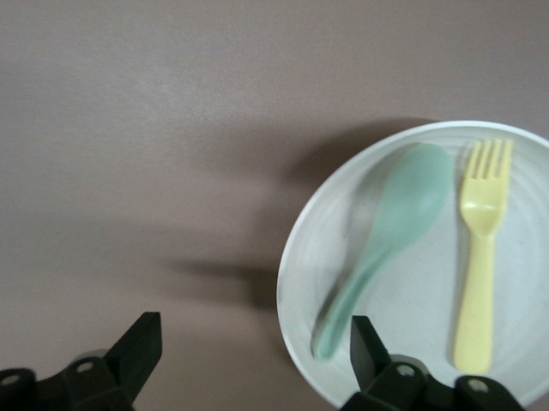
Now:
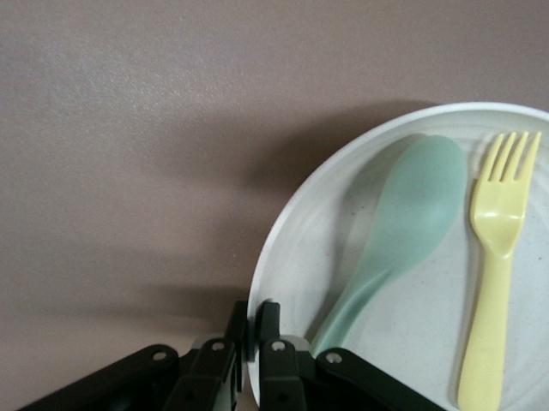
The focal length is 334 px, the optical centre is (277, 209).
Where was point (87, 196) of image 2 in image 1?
[164, 187]
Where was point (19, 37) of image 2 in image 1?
[121, 70]
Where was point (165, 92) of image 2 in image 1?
[225, 107]
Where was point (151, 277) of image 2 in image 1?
[210, 251]
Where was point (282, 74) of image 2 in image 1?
[313, 91]
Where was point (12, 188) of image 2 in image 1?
[109, 182]
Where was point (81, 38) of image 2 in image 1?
[164, 69]
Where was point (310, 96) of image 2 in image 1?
[335, 107]
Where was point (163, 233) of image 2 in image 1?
[220, 216]
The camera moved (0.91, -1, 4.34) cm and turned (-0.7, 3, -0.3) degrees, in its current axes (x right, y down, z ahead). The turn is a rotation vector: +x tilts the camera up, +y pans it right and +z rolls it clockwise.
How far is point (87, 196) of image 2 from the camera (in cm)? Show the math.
Match in image 1: (164, 187)
Lens distortion: small
Corrected for the turn = (164, 187) rotated by (0.7, -3, 0.3) degrees = (144, 182)
Disparity in x = 144 - 87 = 57 px
Pixels from centre = 144 - 277 = -133 px
Depth = (focal length * move right - pixels from centre * move ahead) / disparity = (334 * 0.91 - (-133) * 4.34) / 57 = (303.94 - (-577.22)) / 57 = 881.16 / 57 = 15.5 cm
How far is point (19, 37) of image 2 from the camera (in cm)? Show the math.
Match in image 1: (121, 70)
Lens distortion: small
Corrected for the turn = (121, 70) rotated by (0.7, -3, 0.3) degrees = (99, 61)
Disparity in x = 99 - 19 = 80 px
Pixels from centre = 99 - 277 = -178 px
Depth = (focal length * move right - pixels from centre * move ahead) / disparity = (334 * 0.91 - (-178) * 4.34) / 80 = (303.94 - (-772.52)) / 80 = 1076.46 / 80 = 13.5 cm
